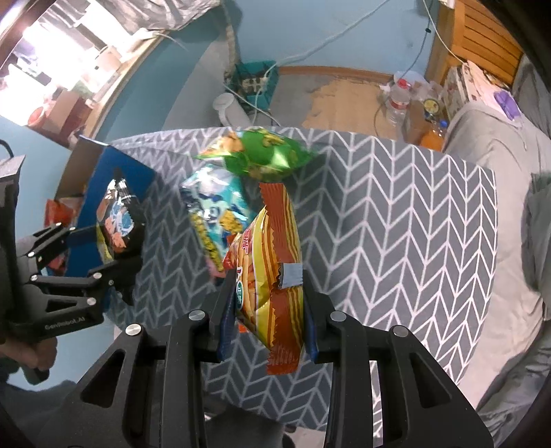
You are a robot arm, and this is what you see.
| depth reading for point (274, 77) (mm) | 1128 |
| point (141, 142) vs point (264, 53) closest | point (141, 142) |
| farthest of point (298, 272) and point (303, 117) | point (303, 117) |
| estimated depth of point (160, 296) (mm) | 275 |
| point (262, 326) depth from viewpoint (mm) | 80 |
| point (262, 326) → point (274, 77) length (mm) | 1429 |
